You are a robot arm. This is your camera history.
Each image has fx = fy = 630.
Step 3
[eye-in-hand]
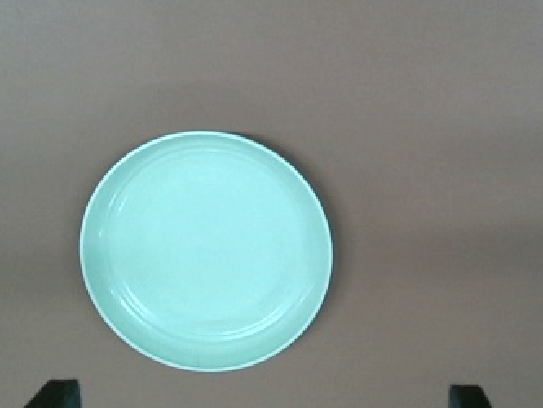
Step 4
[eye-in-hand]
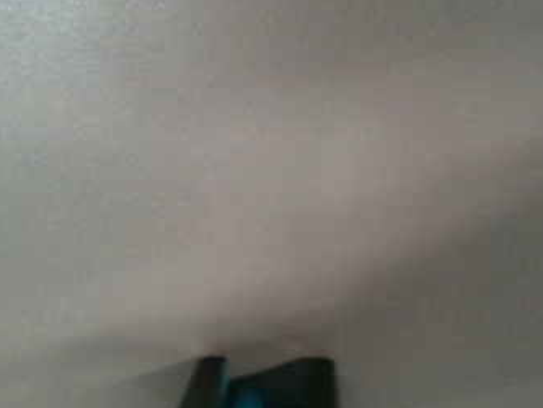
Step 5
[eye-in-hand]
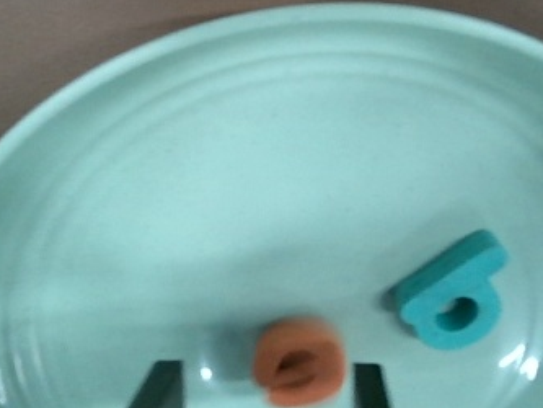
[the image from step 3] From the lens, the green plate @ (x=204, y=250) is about 20.6 in away.
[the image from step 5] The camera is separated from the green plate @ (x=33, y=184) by 5.6 in.
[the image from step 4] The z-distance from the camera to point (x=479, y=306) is 5.9 in.
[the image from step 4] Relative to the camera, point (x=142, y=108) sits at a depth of 5.5 in.
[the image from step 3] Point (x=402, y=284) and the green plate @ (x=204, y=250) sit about 6.5 in from each other.
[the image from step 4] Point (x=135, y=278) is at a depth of 6.0 in.
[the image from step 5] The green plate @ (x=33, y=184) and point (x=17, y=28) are 1.4 in apart.
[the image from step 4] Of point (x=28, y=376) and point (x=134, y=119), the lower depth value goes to point (x=134, y=119).
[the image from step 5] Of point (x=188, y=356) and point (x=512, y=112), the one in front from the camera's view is point (x=512, y=112).
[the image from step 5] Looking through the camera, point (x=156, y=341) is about 6.9 in away.
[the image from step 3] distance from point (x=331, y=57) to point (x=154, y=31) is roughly 5.5 in
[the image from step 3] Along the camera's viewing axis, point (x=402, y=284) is 20.6 in out.
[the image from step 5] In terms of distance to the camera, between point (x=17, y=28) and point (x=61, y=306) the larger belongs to point (x=61, y=306).
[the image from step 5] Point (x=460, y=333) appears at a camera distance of 6.6 in.
